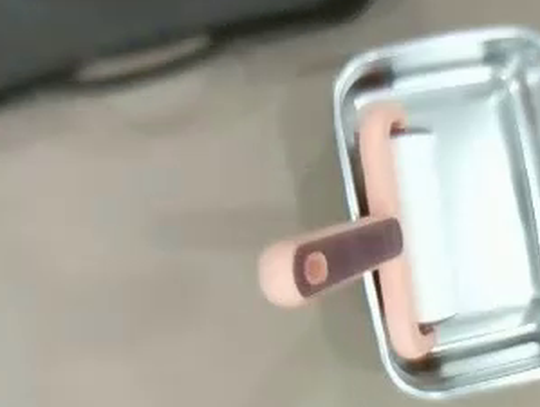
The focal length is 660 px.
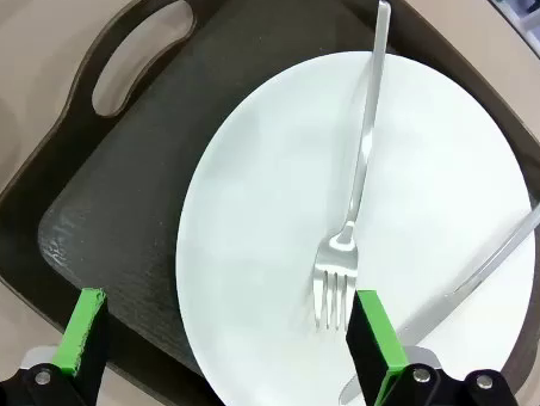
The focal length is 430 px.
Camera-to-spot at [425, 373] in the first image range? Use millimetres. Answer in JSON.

{"estimate_mm": 341}

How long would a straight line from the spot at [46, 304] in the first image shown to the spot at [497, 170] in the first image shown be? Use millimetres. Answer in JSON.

{"estimate_mm": 289}

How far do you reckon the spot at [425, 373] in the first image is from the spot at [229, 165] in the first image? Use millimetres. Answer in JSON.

{"estimate_mm": 163}

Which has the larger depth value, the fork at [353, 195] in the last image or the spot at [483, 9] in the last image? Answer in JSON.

{"estimate": "spot at [483, 9] in the last image"}

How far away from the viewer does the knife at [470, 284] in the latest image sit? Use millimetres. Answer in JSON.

{"estimate_mm": 268}

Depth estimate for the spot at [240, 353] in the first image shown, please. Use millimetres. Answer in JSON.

{"estimate_mm": 386}

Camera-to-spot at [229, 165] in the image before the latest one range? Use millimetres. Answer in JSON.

{"estimate_mm": 386}

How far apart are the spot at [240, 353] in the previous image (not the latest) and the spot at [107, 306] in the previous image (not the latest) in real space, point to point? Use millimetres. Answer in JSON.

{"estimate_mm": 87}

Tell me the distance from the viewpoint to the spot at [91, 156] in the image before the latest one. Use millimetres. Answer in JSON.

{"estimate_mm": 390}

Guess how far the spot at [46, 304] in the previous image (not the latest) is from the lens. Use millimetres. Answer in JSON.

{"estimate_mm": 393}

